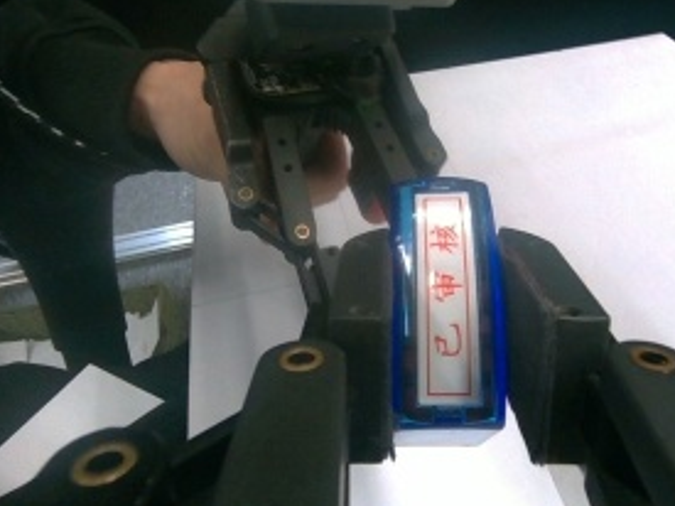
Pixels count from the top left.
Query: Depth estimate for the stamp at column 445, row 310, please. Give it in millimeters. Tell me briefly.
Result: 86 mm.
Query: In this picture, how far from the camera is the point at column 38, row 160 in millimeters? Tell me briefly.
Result: About 309 mm from the camera.
Query: Need depth of the point at column 121, row 45 from the camera. Give it in millimeters. Tell me briefly.
Result: That's 285 mm.
Query: Need depth of the point at column 128, row 391 from the camera. Give it in millimeters. Tell me briefly.
Result: That's 343 mm.
